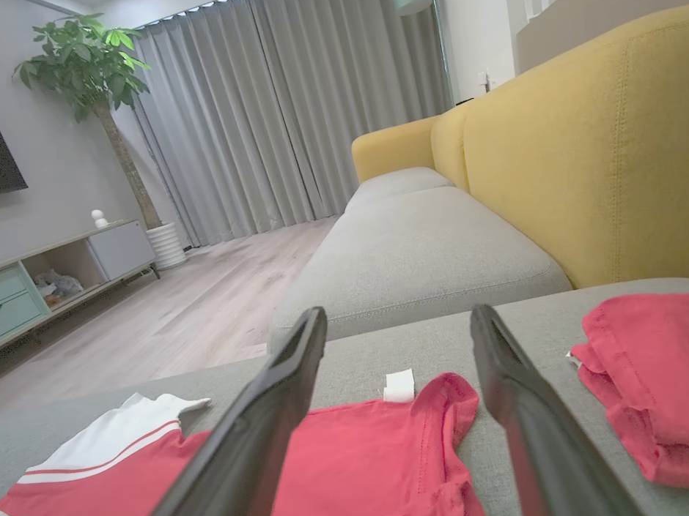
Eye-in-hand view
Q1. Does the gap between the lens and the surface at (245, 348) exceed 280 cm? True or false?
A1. false

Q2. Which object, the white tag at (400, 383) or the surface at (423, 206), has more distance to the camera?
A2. surface at (423, 206)

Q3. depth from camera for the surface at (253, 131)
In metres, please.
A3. 3.706

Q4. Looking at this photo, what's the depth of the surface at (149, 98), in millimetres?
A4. 3749

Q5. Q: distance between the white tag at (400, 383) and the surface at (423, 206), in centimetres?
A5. 90.3

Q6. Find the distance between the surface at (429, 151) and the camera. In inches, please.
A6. 105.0

